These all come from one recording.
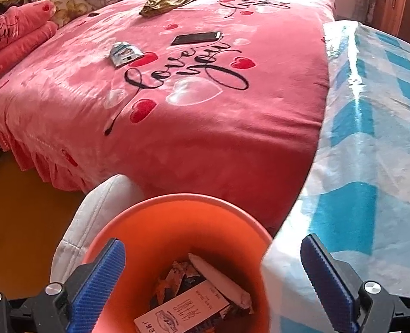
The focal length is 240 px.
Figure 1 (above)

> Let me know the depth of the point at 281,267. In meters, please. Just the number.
0.140
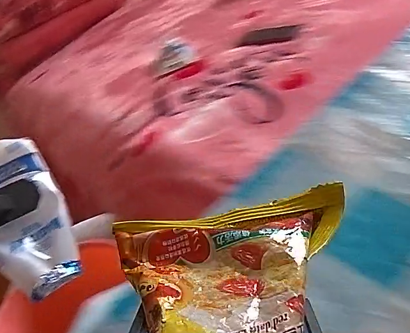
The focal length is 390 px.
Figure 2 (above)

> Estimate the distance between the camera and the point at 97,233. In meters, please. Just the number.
0.534
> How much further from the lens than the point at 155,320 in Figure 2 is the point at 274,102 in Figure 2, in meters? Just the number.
0.437
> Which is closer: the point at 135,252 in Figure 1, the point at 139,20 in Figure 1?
point at 135,252 in Figure 1
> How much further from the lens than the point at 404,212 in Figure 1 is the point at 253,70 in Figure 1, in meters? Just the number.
0.319
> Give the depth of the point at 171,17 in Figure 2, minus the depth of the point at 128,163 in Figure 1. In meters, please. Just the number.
0.788
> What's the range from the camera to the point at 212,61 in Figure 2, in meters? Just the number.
0.761
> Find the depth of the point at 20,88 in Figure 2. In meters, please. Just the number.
1.403
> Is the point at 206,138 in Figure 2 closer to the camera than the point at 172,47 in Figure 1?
Yes.
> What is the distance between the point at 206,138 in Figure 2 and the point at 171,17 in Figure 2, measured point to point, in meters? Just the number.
0.825
